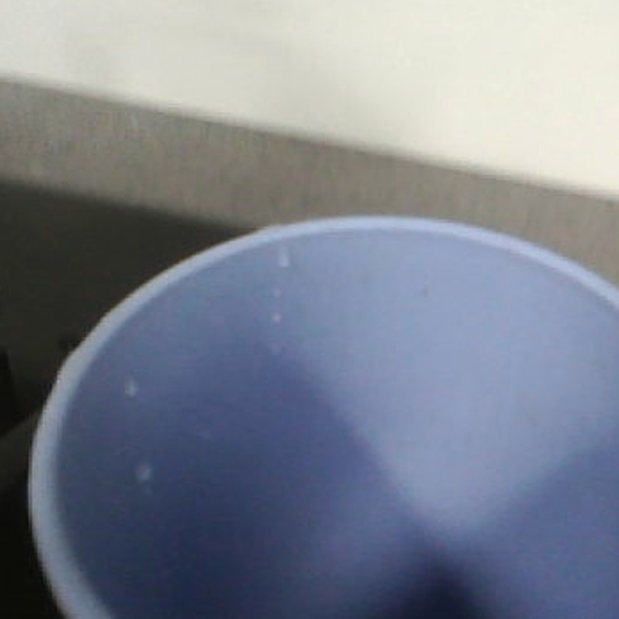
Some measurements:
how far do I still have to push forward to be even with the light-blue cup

1.8 inches

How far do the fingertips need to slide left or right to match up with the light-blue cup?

left: 0.4 inches

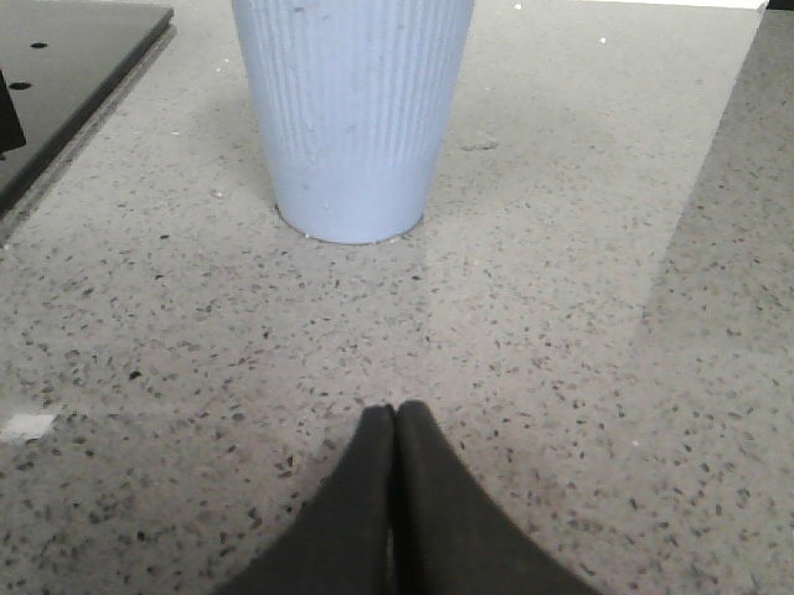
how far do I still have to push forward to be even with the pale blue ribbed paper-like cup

3.2 inches

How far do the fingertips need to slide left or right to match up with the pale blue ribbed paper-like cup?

left: 0.5 inches

